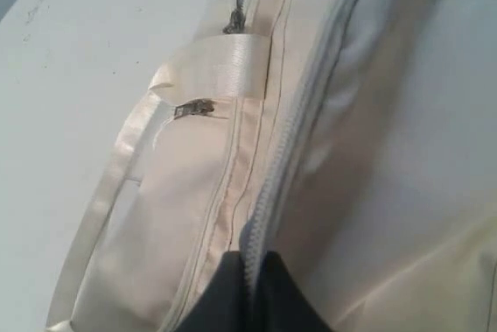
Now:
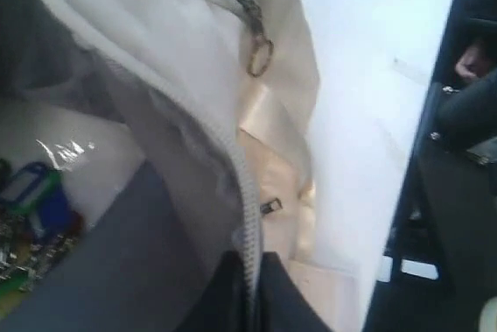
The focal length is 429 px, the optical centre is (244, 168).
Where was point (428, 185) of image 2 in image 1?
out of view
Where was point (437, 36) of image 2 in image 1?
out of view
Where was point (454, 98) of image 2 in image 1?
out of view
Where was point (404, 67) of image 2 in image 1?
out of view
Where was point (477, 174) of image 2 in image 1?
out of view
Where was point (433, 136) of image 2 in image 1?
out of view
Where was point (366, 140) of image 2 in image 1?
out of view
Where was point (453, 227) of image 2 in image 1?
out of view
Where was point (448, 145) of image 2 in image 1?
out of view
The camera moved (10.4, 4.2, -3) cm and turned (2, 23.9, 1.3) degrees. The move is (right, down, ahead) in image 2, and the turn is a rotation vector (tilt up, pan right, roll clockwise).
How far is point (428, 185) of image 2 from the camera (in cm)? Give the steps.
Match in image 1: out of view, so can't triangulate
Depth by eye ≈ 54.1 cm
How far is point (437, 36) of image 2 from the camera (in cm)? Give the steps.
Match in image 1: out of view, so can't triangulate
Depth by eye ≈ 60.5 cm
